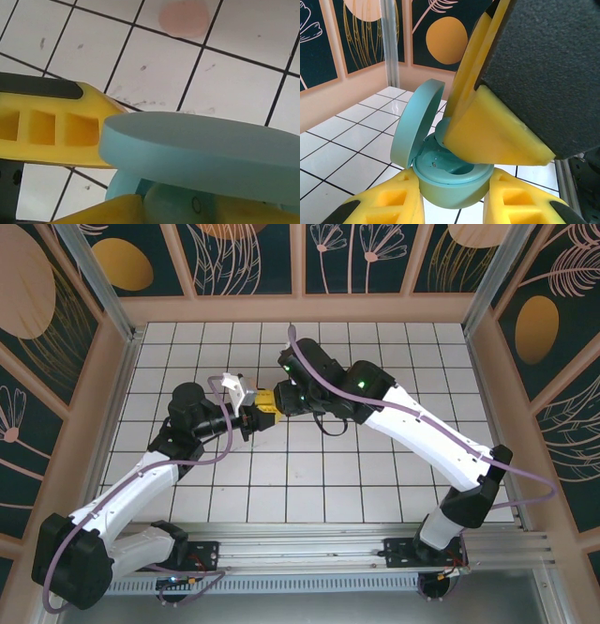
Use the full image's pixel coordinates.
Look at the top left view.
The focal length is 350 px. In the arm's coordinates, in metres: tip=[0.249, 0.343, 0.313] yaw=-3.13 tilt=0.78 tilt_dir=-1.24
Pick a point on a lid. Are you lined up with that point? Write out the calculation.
Lid: pixel (223, 154)
Going straight down, the gripper lands at: (177, 211)
Error right in the picture ~ 0.017 m
Error up in the picture ~ 0.014 m
Picture right, in the arm's axes = (cos(yaw), sin(yaw)) = (cos(-3.13), sin(-3.13)) = (-1.000, -0.012)
Picture up, in the arm's axes = (-sin(yaw), cos(yaw)) = (0.012, -1.000)
Move = error right * picture right + error up * picture up = 0.017 * (-1.000, -0.012) + 0.014 * (0.012, -1.000) = (-0.017, -0.014) m
New position = tip + move = (0.249, 0.343) + (-0.017, -0.014) = (0.232, 0.329) m
Length of the move = sqrt((-0.017)**2 + (-0.014)**2) = 0.022 m
Lined up (within 0.02 m)? 0.022 >= 0.02, so no
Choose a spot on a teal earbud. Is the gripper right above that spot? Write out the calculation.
Teal earbud: pixel (184, 216)
Going straight down, the gripper lands at: (177, 211)
Error right in the picture ~ 0.005 m
Error up in the picture ~ 0.000 m
Picture right, in the arm's axes = (cos(yaw), sin(yaw)) = (cos(-3.13), sin(-3.13)) = (-1.000, -0.012)
Picture up, in the arm's axes = (-sin(yaw), cos(yaw)) = (0.012, -1.000)
Move = error right * picture right + error up * picture up = 0.005 * (-1.000, -0.012) + 0.000 * (0.012, -1.000) = (-0.005, 0.000) m
New position = tip + move = (0.249, 0.343) + (-0.005, 0.000) = (0.244, 0.343) m
Length of the move = sqrt((-0.005)**2 + 0.000**2) = 0.005 m
Lined up (within 0.02 m)? 0.005 < 0.02, so yes
